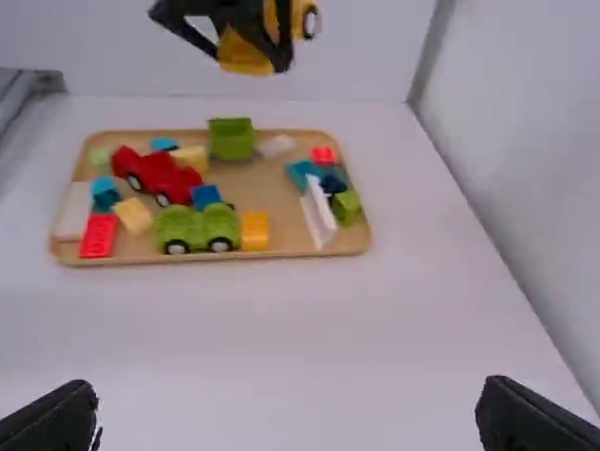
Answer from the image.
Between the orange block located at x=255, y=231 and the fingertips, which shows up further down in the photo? In the photo, the fingertips appear further down.
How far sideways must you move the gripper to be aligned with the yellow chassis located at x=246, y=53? Just about 34 millimeters left.
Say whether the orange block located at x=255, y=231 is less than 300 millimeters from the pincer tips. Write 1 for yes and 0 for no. 0
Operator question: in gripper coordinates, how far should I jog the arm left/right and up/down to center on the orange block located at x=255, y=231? To line the gripper up with the orange block located at x=255, y=231 in its own frame, it should move 40 millimeters left and 113 millimeters down.
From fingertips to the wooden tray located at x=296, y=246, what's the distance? About 400 millimeters from the wooden tray located at x=296, y=246.
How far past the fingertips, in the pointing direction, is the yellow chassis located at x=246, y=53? Roughly 294 millimeters.
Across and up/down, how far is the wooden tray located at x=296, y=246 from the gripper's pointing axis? The sideways and vertical offset from the gripper's axis to the wooden tray located at x=296, y=246 is 9 millimeters right and 135 millimeters down.
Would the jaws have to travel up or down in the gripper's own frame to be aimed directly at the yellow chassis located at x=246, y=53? In the gripper's frame, the vertical direction toward the yellow chassis located at x=246, y=53 is up.
